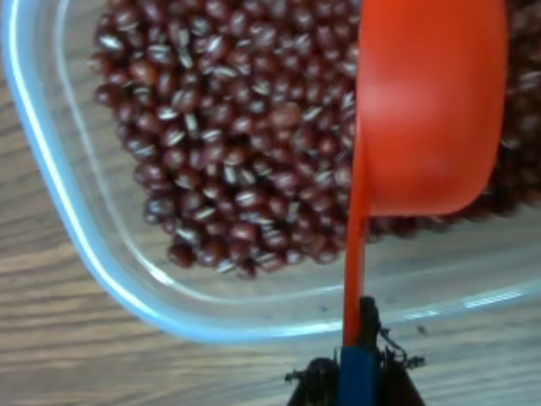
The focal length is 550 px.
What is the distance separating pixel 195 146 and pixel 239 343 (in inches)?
4.13

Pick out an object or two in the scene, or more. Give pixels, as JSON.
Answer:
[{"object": "orange-red scoop", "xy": [418, 72]}]

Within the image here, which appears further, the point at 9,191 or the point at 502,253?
the point at 9,191

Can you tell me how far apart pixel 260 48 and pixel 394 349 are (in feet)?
0.42

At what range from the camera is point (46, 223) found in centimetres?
24.5

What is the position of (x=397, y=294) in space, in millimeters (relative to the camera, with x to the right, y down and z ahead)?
(50, 36, 210)

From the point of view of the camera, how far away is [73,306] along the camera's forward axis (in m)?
0.25

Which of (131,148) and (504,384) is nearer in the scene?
(131,148)

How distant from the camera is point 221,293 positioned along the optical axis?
0.23 meters

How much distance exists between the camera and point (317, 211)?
16.0 centimetres

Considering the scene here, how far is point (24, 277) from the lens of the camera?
25.6 centimetres

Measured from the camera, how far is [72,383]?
266mm

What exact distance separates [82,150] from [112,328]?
3.48 inches

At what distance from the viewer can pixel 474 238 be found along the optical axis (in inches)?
7.70

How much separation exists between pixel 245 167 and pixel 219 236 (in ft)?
0.07

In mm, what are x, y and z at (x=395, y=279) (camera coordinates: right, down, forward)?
(49, 30, 209)

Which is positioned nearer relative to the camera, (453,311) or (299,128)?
(299,128)

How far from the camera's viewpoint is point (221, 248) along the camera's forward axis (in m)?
0.17
